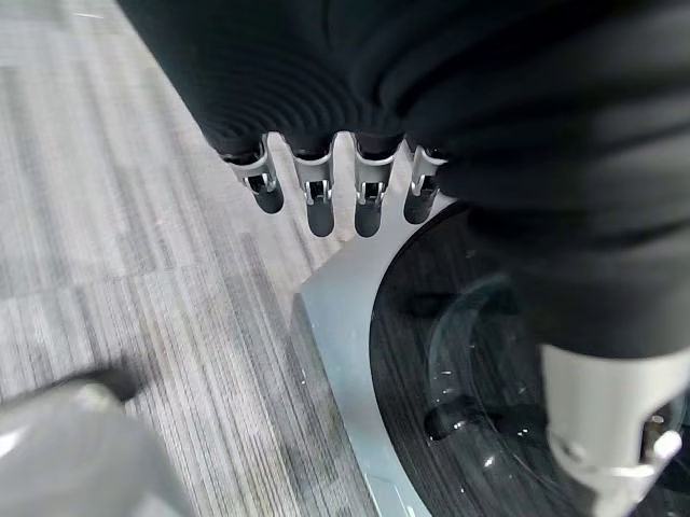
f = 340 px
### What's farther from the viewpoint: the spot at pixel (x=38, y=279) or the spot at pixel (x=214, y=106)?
The spot at pixel (x=38, y=279)

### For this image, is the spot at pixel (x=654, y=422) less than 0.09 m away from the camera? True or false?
True

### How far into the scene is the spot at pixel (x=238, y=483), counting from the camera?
0.546 m

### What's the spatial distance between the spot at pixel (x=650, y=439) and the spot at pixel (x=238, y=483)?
0.611 m

